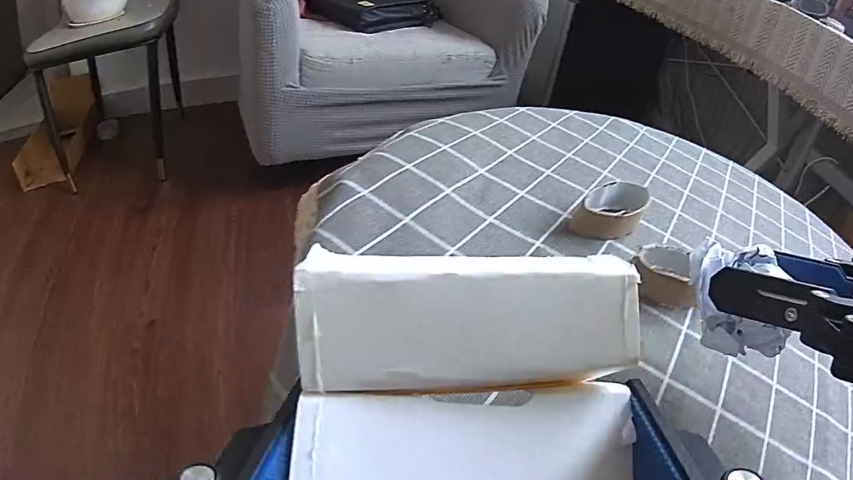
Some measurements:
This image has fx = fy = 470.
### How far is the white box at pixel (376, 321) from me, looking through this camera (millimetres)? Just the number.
93

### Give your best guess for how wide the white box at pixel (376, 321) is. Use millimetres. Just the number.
27

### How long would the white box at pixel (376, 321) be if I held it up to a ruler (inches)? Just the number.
2.8

